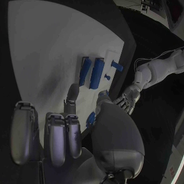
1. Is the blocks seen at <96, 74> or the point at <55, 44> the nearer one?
the point at <55, 44>
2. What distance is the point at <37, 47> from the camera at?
82 mm, roughly.
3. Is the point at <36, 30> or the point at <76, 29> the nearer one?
the point at <36, 30>
